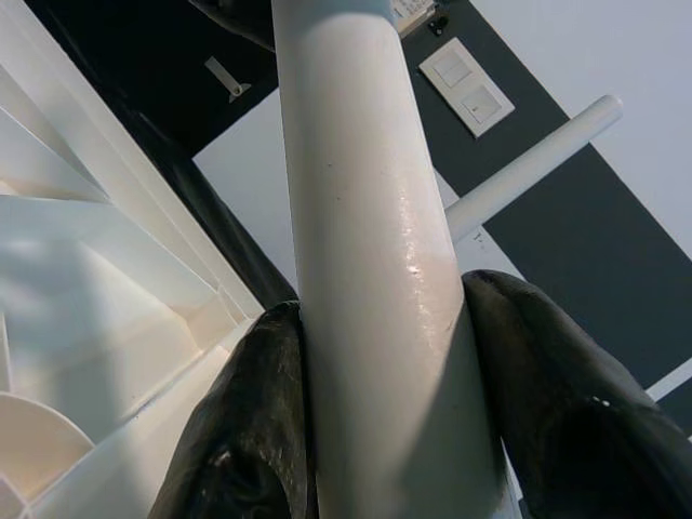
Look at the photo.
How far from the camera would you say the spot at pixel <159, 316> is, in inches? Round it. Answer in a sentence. Relative to the camera, the spot at pixel <159, 316> sits at a depth of 10 inches.
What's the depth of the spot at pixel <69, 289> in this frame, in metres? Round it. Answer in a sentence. The spot at pixel <69, 289> lies at roughly 0.20 metres from the camera.
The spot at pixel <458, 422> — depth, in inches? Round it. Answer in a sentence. Measured from the camera, the spot at pixel <458, 422> is 3 inches away.
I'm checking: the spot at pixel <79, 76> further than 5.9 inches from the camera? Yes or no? Yes.
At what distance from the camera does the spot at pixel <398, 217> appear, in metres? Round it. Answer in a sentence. The distance from the camera to the spot at pixel <398, 217> is 0.09 metres.
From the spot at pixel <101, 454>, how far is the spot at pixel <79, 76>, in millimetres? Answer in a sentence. The spot at pixel <101, 454> and the spot at pixel <79, 76> sit about 349 millimetres from each other.
